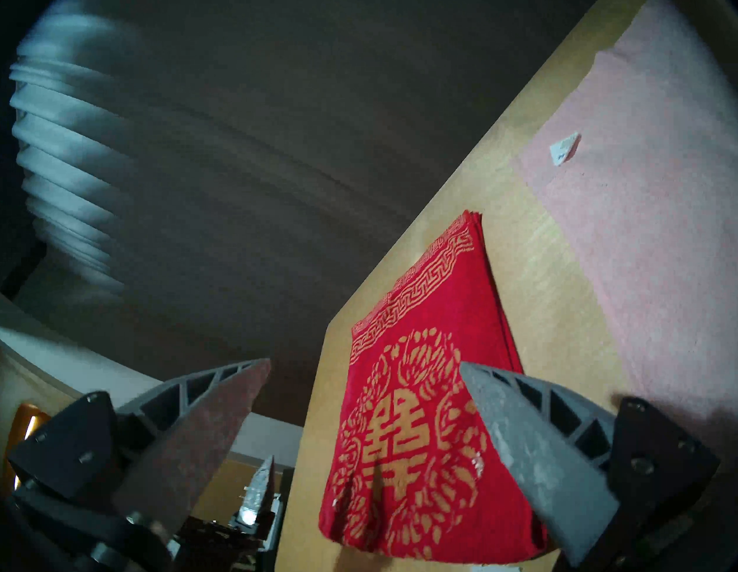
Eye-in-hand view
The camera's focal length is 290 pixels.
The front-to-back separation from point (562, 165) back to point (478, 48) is 0.47 m.
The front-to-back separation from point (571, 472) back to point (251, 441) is 1.28 m.
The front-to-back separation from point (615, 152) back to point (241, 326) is 1.73 m.
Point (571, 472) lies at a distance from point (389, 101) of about 1.02 m.
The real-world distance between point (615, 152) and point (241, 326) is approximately 2.07 m.
